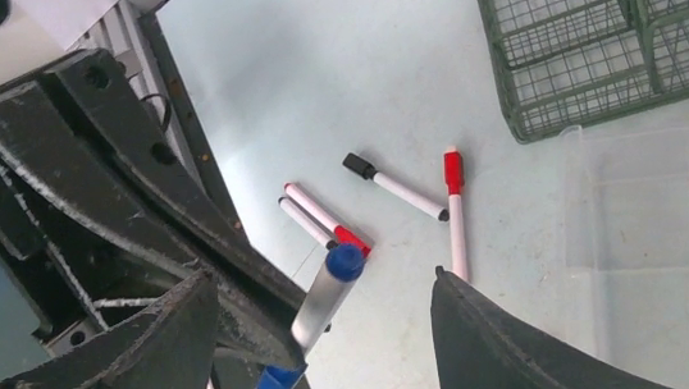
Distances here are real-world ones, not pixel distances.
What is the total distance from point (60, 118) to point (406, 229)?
29.5 cm

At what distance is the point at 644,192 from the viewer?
14.15 inches

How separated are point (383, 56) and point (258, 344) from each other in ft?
1.233

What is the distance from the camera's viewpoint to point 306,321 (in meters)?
0.159

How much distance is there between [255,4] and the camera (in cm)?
61.4

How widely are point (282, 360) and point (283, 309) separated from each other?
0.016 metres

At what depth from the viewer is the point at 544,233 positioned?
0.379 metres

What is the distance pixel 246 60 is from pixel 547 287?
38.3 cm

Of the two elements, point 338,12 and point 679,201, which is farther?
point 338,12

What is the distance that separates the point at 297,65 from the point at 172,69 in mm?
185

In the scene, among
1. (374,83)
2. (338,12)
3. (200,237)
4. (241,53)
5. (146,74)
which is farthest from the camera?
(146,74)

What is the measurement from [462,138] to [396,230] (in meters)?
0.089

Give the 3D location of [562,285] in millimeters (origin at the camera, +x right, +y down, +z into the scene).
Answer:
(142, 60, 361)

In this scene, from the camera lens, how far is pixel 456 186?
1.350 ft

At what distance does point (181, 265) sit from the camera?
0.561 ft

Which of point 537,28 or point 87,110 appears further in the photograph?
point 537,28

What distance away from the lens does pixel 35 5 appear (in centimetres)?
71.1

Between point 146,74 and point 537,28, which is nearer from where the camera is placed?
point 537,28

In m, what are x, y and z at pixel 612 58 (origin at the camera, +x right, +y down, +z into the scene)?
(0.191, -0.097, 0.402)

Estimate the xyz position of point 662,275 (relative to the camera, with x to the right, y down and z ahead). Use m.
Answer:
(0.193, 0.050, 0.337)

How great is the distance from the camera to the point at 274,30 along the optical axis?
585mm

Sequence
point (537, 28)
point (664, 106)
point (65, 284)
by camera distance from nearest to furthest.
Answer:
point (65, 284)
point (664, 106)
point (537, 28)

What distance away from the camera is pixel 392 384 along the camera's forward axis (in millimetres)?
388
